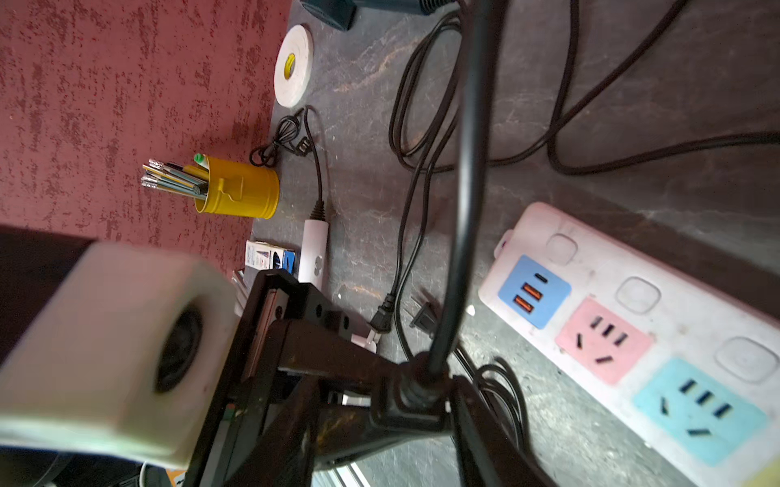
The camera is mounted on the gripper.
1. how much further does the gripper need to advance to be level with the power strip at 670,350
about 0.038m
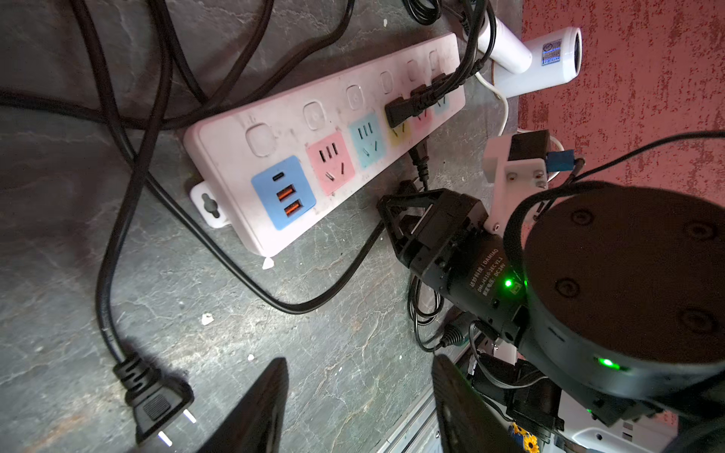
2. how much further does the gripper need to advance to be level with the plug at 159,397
about 0.019m
